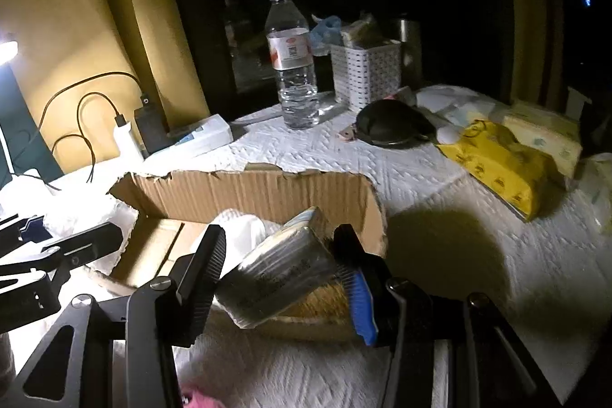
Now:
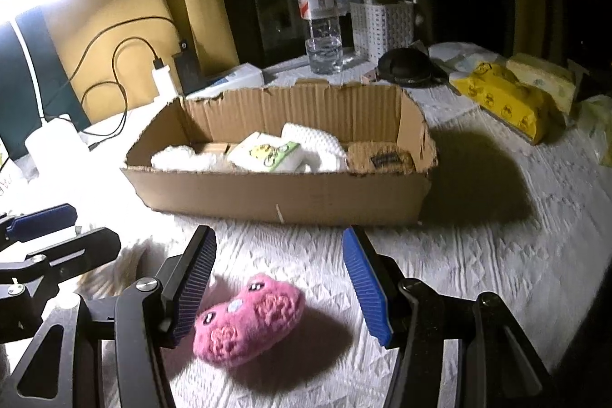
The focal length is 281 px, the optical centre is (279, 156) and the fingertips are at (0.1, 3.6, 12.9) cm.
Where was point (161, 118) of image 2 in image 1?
[115, 191]
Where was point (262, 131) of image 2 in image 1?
[213, 213]
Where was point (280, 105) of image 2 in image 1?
[230, 189]
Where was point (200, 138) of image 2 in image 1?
[156, 212]
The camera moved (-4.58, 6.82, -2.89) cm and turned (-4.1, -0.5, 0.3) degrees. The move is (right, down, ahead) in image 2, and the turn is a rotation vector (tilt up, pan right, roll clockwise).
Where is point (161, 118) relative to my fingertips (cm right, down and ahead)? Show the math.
Same point in image 1: (115, 191)
Lens distortion: too large to triangulate
Depth ≈ 29.2 cm
Right of the camera ≈ -13.3 cm
Down from the camera ≈ -4.3 cm
From the fingertips = (right, down, depth) - fingertips = (-13.3, -4.3, 29.2) - (0.1, 3.6, 12.9) = (-13.4, -7.9, 16.3) cm
Would the fingertips close on that exact spot? no
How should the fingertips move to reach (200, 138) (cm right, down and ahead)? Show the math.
Same point in image 1: (156, 212)
Lens distortion: too large to triangulate
Depth ≈ 33.9 cm
Right of the camera ≈ -9.9 cm
Down from the camera ≈ -2.3 cm
From the fingertips = (right, down, depth) - fingertips = (-9.9, -2.3, 33.9) - (0.1, 3.6, 12.9) = (-10.0, -5.9, 21.0) cm
Would the fingertips close on that exact spot? no
